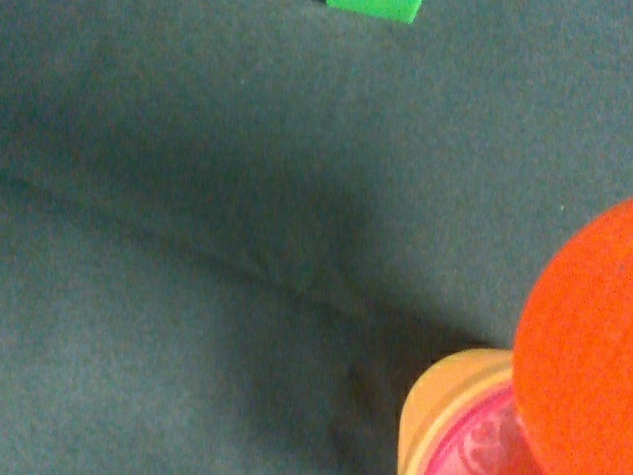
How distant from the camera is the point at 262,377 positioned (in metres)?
0.236

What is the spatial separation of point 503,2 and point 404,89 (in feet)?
0.149

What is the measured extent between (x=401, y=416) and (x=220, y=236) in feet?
0.287

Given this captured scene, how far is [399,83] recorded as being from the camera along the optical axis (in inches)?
9.38

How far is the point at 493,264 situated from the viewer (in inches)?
9.28

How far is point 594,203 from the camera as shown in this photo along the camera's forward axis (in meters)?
0.236

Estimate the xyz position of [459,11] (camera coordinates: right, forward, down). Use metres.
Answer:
(0.050, 0.238, -0.079)

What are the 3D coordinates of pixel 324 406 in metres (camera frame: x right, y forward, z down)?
(0.003, 0.235, 0.059)

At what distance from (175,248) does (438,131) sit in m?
0.101

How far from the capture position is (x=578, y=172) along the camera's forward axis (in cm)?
23.6

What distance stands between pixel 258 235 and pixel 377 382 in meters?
0.066

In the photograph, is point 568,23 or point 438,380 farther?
point 568,23

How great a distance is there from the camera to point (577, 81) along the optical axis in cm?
23.7

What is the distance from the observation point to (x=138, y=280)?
23.7cm

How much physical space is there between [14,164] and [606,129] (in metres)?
0.207

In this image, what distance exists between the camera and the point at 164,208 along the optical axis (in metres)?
0.238

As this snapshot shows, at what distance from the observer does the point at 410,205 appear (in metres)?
0.237

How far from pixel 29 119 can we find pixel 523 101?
0.173 metres

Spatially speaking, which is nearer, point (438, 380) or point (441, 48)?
point (438, 380)

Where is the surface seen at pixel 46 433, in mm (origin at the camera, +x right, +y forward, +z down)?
(-95, 236, 69)
